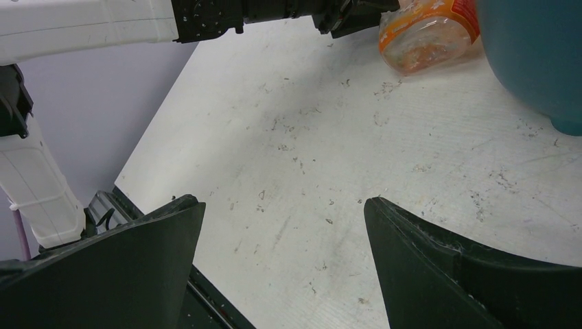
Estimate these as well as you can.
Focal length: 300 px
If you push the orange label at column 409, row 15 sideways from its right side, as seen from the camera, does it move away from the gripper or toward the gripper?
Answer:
Toward the gripper.
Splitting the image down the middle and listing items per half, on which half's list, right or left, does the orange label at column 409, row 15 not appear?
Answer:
Left.
